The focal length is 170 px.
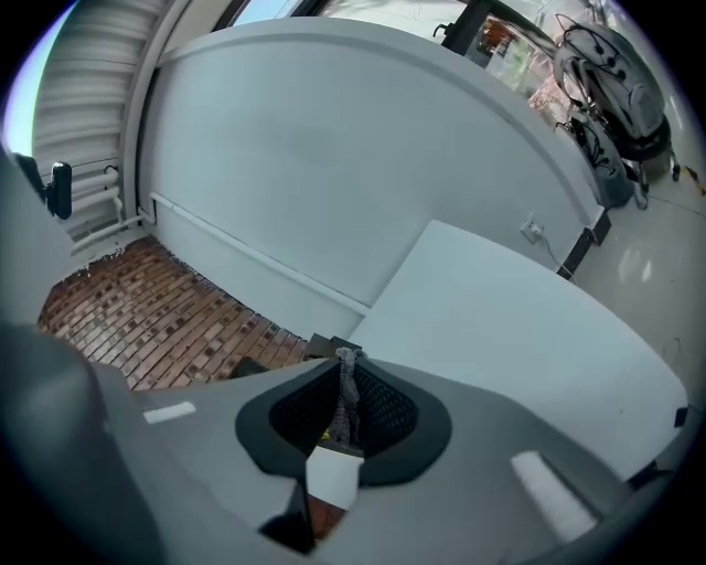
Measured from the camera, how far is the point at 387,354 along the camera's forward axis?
0.319 metres

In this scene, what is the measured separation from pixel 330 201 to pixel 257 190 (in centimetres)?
29.6

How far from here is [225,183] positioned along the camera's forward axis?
21.44 inches

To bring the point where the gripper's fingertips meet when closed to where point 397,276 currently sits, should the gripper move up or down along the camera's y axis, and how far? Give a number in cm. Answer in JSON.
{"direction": "up", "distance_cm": 5.8}

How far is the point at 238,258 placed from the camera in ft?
2.330

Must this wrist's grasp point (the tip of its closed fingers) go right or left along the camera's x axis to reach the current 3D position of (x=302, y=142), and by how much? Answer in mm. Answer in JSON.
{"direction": "left", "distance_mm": 146}

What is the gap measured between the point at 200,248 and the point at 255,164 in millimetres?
619

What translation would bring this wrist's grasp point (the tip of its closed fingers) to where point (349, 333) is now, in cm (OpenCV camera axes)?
(-0.2, 21.3, 66.3)

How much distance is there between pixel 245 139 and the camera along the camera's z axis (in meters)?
0.447

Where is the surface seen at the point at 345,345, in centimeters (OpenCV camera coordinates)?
(-1.6, 20.5, 48.2)

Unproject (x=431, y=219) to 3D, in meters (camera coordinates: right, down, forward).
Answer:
(0.247, -0.181, 0.466)

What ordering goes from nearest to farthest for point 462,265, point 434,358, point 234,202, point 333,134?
point 434,358 → point 462,265 → point 333,134 → point 234,202

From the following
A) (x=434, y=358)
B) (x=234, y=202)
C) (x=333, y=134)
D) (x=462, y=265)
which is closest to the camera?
(x=434, y=358)

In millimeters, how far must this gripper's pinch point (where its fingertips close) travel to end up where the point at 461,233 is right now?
290

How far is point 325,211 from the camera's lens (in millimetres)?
529

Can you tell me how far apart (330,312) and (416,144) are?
27.38 inches

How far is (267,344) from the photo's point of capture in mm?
756

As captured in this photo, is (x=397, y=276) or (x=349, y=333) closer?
(x=397, y=276)

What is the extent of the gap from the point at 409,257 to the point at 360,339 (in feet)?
1.071

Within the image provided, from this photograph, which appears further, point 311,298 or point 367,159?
point 311,298

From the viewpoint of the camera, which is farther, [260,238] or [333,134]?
[260,238]

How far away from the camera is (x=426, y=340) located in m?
0.230

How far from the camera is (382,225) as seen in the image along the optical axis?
51.3 cm

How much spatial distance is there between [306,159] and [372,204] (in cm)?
26.0

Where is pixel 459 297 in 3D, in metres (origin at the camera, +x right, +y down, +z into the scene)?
(0.149, 0.027, 0.205)

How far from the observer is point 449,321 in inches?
7.95

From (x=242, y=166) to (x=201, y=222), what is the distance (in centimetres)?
38.9
